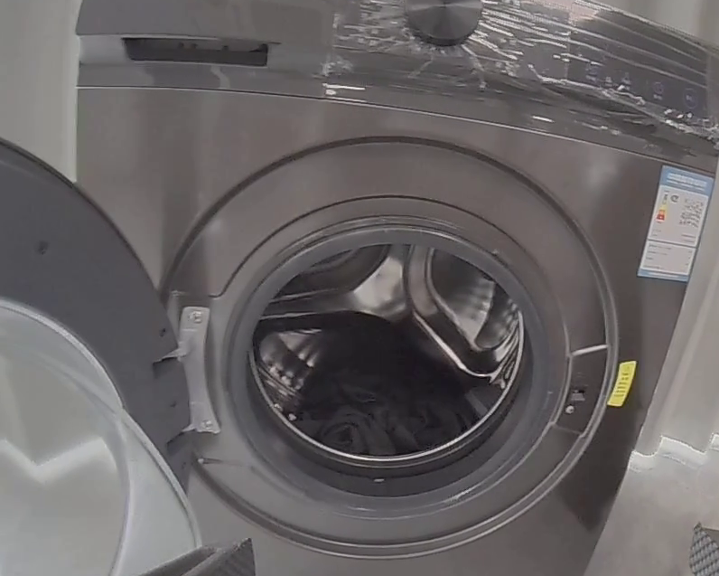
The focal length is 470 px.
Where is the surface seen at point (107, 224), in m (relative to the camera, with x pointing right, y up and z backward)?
(-0.175, 0.044, -0.314)

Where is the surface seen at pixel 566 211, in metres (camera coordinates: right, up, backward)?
(0.180, 0.070, -0.382)

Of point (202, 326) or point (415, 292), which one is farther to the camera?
point (415, 292)

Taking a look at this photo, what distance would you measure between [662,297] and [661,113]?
0.184 metres

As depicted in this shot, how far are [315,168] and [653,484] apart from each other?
1.081 metres

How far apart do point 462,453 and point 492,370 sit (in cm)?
25.6

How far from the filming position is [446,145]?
369 millimetres

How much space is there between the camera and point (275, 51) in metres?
0.341

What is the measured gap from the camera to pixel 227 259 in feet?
1.338

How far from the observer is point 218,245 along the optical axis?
0.403 m

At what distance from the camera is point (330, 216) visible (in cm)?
39.6

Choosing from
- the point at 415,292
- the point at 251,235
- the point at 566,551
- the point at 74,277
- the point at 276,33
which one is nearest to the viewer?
the point at 74,277

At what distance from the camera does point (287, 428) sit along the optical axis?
1.762 feet

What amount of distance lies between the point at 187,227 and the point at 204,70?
12.6cm

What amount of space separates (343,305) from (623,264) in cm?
43.2

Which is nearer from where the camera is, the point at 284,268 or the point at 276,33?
the point at 276,33

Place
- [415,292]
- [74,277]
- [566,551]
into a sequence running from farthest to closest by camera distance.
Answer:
[415,292] → [566,551] → [74,277]

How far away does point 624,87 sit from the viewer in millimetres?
338

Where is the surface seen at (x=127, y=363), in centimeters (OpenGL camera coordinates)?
(-17.4, -5.4, -33.9)

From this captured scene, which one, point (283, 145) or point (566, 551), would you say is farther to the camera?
point (566, 551)

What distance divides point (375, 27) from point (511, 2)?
113 mm

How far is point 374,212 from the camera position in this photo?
0.396m

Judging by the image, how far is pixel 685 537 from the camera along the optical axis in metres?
0.759
